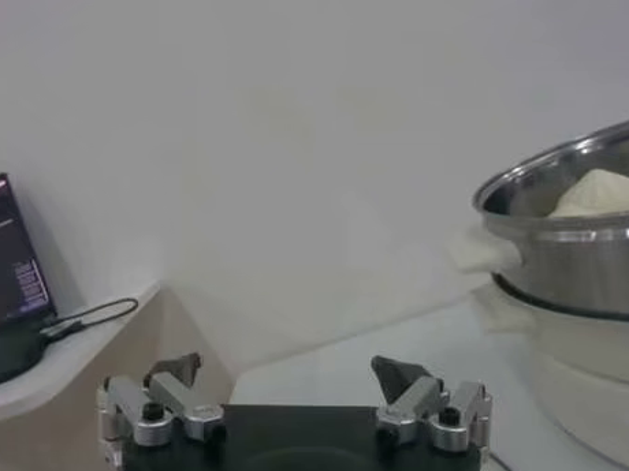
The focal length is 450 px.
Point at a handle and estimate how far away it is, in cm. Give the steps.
Pixel: (483, 251)
Endpoints: (447, 249), (517, 249)
Span in pixels = 517 - 447 = 70 px
Physical span ≈ 5.6 cm
Depth = focal length * physical span / span in pixels = 450 * 5.6 / 70 = 36.0 cm
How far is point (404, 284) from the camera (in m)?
0.703
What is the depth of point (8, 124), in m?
0.717
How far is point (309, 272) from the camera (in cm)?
71.7
